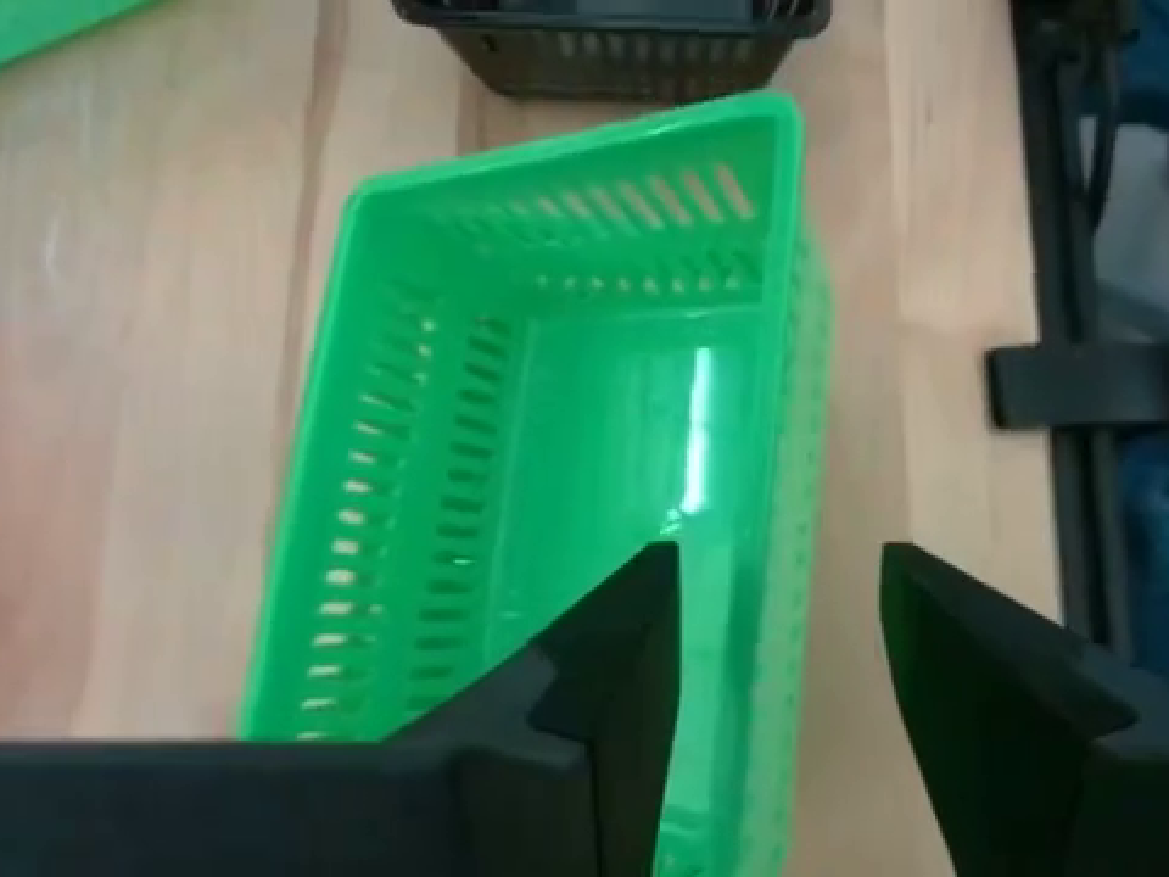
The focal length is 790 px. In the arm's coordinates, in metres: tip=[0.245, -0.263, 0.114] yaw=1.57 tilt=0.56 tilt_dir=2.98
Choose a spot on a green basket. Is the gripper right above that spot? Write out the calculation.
Green basket: at (571, 373)
Spot straight below the gripper: (701, 597)
Gap right in the image ≈ -0.038 m
Gap up in the image ≈ 0.061 m
Image right, in the arm's axes = (cos(yaw), sin(yaw)) = (cos(1.57), sin(1.57)) = (0.001, 1.000)
Image up, in the arm's axes = (-sin(yaw), cos(yaw)) = (-1.000, 0.001)
Move = gap right * image right + gap up * image up = -0.038 * (0.001, 1.000) + 0.061 * (-1.000, 0.001) = (-0.061, -0.038) m
Goal = tip + move = (0.245, -0.263) + (-0.061, -0.038) = (0.184, -0.301) m
Distance to move = sqrt((-0.061)^2 + (-0.038)^2) = 0.072 m
Lined up (within 0.02 m)? 0.072 >= 0.02, so no
